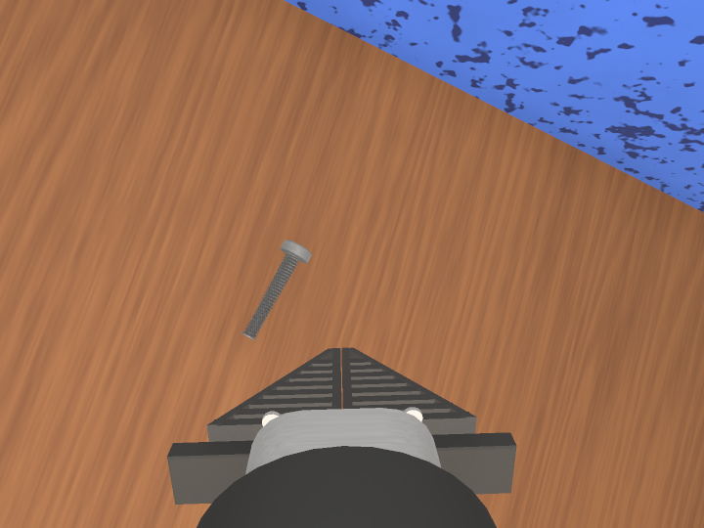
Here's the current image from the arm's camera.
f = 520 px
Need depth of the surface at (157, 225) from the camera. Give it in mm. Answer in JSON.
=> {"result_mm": 304}
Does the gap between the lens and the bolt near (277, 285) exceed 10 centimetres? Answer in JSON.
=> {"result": true}
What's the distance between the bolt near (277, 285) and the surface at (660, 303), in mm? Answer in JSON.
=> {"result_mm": 321}
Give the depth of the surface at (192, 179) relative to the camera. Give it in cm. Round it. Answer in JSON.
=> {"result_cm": 31}
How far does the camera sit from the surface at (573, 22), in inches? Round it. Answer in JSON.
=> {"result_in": 11}
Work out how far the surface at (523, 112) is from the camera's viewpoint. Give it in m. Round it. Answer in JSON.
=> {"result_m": 0.38}
